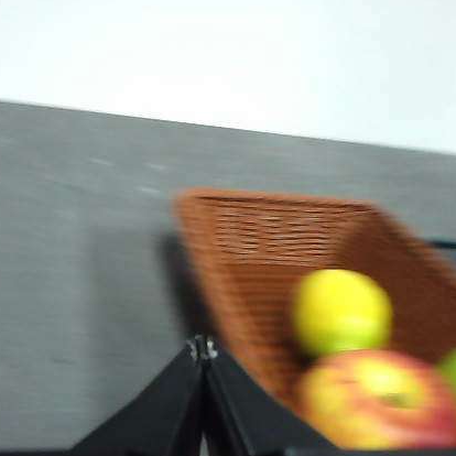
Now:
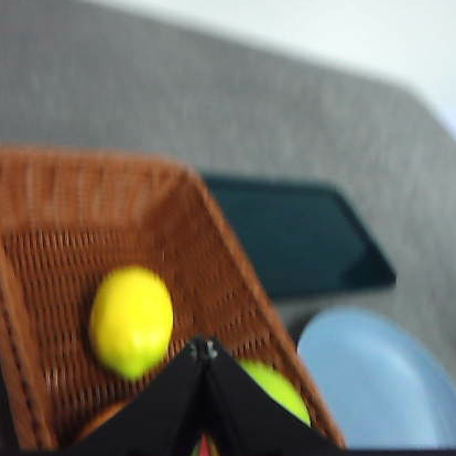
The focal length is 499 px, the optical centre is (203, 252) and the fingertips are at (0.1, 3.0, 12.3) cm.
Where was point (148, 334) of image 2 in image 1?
[356, 314]
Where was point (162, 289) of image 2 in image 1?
[363, 285]
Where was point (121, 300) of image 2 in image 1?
[321, 288]
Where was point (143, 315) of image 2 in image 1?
[347, 300]
